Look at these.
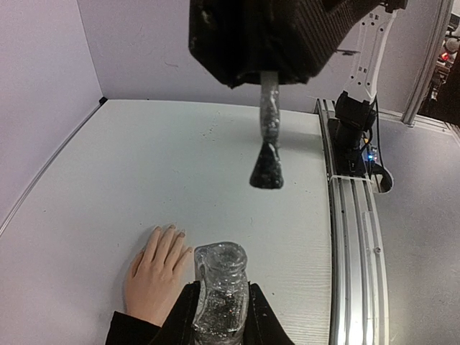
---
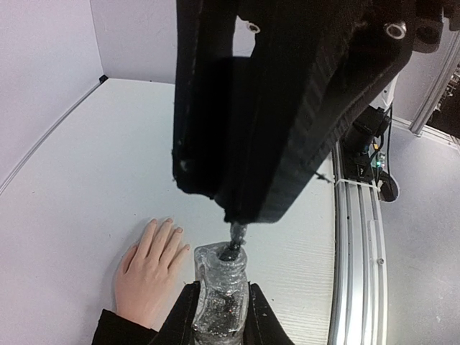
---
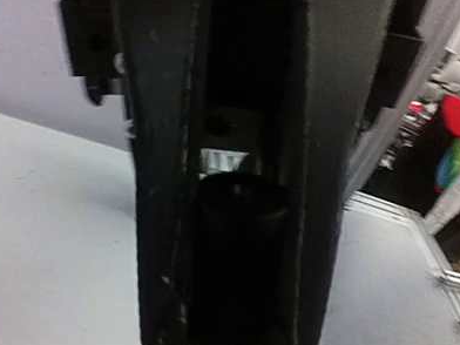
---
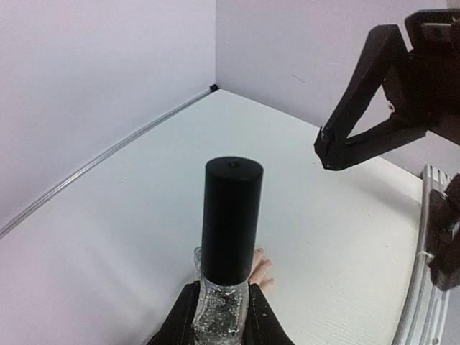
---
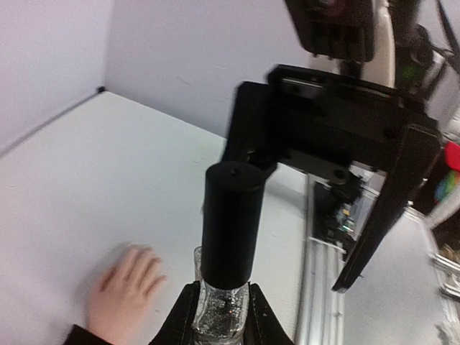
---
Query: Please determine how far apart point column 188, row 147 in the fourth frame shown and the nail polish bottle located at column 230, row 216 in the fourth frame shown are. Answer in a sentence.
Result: From point column 188, row 147 in the fourth frame shown to the nail polish bottle located at column 230, row 216 in the fourth frame shown it is 540 mm.
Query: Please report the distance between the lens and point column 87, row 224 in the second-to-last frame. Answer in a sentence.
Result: Relative to the camera, point column 87, row 224 in the second-to-last frame sits at a depth of 421 mm.
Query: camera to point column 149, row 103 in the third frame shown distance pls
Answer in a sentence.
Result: Looking through the camera, point column 149, row 103 in the third frame shown is about 65 mm away.
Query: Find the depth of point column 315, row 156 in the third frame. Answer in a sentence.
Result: The estimated depth of point column 315, row 156 in the third frame from the camera is 64 mm.
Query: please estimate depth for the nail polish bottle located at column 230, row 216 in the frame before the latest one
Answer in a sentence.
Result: The distance from the camera to the nail polish bottle located at column 230, row 216 in the frame before the latest one comes out to 62 mm.
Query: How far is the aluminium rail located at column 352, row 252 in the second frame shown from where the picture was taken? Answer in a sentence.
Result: Relative to the camera, the aluminium rail located at column 352, row 252 in the second frame shown sits at a depth of 354 mm.
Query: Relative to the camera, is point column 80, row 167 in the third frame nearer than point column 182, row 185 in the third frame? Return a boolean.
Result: false
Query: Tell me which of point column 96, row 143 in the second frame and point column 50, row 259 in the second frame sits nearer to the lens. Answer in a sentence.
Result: Depth-wise, of point column 96, row 143 in the second frame and point column 50, row 259 in the second frame, the nearer is point column 50, row 259 in the second frame.
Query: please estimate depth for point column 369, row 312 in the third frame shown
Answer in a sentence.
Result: Point column 369, row 312 in the third frame shown appears at a camera distance of 595 mm.
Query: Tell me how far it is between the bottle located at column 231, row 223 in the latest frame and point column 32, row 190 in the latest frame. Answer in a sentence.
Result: The distance separating the bottle located at column 231, row 223 in the latest frame and point column 32, row 190 in the latest frame is roughly 507 mm.
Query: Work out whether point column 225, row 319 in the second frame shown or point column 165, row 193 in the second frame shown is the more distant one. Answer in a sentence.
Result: Ranking point column 225, row 319 in the second frame shown and point column 165, row 193 in the second frame shown by depth, the farther comes out as point column 165, row 193 in the second frame shown.
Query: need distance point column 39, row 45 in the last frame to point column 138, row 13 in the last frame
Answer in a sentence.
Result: The direct distance between point column 39, row 45 in the last frame and point column 138, row 13 in the last frame works out to 336 mm.
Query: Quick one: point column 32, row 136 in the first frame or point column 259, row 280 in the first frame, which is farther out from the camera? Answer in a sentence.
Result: Of the two, point column 259, row 280 in the first frame and point column 32, row 136 in the first frame, the farther is point column 32, row 136 in the first frame.
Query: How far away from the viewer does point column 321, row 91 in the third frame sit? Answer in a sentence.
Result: The distance from the camera to point column 321, row 91 in the third frame comes out to 67 mm.
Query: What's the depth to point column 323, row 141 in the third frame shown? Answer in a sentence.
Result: The depth at point column 323, row 141 in the third frame shown is 65 mm.
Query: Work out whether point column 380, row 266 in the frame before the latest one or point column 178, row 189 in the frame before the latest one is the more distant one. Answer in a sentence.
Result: Comparing point column 178, row 189 in the frame before the latest one and point column 380, row 266 in the frame before the latest one, the more distant object is point column 178, row 189 in the frame before the latest one.
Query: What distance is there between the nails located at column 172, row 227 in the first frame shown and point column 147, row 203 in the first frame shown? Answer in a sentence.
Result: Measured point to point, the nails located at column 172, row 227 in the first frame shown and point column 147, row 203 in the first frame shown are 87 mm apart.
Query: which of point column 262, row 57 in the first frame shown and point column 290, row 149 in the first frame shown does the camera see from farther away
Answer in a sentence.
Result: Between point column 262, row 57 in the first frame shown and point column 290, row 149 in the first frame shown, the greater distance from the camera belongs to point column 290, row 149 in the first frame shown.
